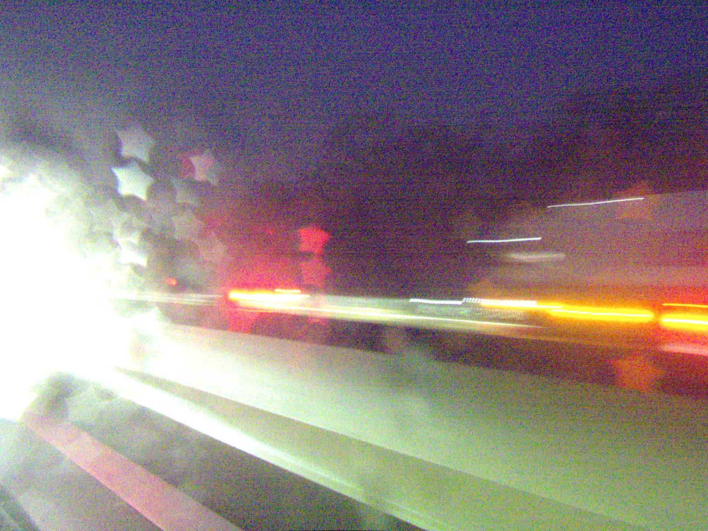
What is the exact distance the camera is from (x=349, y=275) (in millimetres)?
44805

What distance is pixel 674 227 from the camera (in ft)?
39.9

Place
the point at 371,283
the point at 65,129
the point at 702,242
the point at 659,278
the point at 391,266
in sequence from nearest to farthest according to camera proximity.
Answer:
the point at 65,129 < the point at 702,242 < the point at 659,278 < the point at 371,283 < the point at 391,266

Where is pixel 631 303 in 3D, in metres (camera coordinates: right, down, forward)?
(7.80, 1.04, 12.72)

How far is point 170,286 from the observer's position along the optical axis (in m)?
63.1

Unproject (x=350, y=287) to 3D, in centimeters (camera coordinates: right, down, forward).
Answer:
(-38, 207, 4260)

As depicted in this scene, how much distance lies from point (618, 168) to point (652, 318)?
20.2m

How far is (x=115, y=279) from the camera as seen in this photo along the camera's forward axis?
77632 millimetres

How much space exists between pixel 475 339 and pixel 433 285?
98.3 feet

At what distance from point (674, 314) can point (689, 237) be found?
1999 millimetres

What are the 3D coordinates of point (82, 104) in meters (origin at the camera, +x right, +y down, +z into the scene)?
(-0.78, -0.45, 1.24)

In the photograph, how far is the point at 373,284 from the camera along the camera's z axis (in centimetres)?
4164

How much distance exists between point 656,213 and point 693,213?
0.88 metres

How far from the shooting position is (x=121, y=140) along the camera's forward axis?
1.63 metres

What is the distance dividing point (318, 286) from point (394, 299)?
425 inches

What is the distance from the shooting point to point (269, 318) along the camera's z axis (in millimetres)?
17586

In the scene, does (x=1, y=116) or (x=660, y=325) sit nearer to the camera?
(x=1, y=116)

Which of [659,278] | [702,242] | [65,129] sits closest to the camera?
[65,129]

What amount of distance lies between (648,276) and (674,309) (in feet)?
3.32

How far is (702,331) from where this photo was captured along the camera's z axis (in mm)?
11684

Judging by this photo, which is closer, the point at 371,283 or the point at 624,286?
the point at 624,286

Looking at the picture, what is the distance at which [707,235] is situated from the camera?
38.4ft

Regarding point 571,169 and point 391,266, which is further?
point 391,266
